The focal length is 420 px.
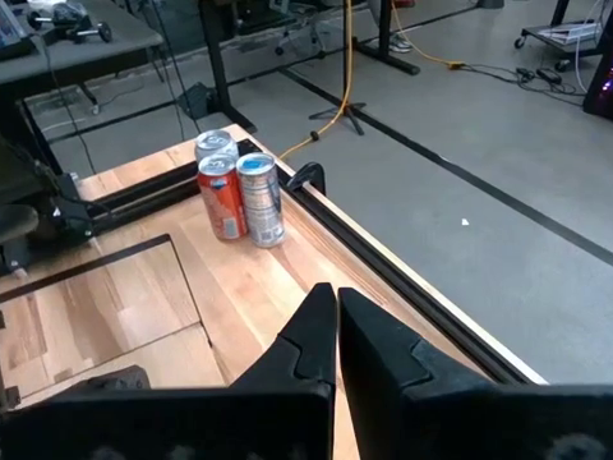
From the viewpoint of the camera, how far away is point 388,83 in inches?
120.69

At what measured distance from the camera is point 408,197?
6.732 feet

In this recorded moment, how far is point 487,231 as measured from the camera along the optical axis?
1832mm

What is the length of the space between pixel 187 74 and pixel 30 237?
295.6cm

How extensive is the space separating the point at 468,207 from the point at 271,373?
6.759 feet

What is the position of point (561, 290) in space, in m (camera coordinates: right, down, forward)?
(0.973, 0.232, 1.571)

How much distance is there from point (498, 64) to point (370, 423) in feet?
12.174

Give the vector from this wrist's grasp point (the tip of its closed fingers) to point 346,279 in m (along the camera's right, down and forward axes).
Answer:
(0.045, 0.049, 0.460)

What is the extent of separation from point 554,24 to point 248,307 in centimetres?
400.5

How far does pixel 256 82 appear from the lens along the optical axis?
10.603 ft

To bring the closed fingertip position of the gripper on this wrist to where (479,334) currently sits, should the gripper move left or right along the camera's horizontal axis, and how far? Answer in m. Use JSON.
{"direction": "right", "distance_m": 0.190}

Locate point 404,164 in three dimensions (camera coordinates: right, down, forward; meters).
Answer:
(0.534, -0.360, 2.266)

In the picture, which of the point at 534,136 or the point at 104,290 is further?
the point at 534,136

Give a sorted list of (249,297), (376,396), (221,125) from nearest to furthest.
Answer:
(376,396) → (249,297) → (221,125)

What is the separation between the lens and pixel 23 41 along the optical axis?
0.892m

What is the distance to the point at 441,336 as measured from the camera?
1.617 ft

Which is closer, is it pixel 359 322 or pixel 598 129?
pixel 359 322

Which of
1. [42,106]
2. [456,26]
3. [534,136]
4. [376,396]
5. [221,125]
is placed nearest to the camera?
[376,396]

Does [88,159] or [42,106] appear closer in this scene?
[88,159]

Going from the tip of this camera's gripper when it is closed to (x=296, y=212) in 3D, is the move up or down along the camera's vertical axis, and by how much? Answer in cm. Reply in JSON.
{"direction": "up", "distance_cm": 4.7}

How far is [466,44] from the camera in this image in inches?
140.32

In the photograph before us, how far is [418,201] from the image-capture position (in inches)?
79.57

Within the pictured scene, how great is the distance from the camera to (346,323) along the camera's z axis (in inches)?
3.32

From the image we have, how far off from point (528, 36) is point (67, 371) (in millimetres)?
4251

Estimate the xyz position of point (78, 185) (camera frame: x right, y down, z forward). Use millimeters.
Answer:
(-427, -82, 768)

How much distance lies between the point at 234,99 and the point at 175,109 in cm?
42.8

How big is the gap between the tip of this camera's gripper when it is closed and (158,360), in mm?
397
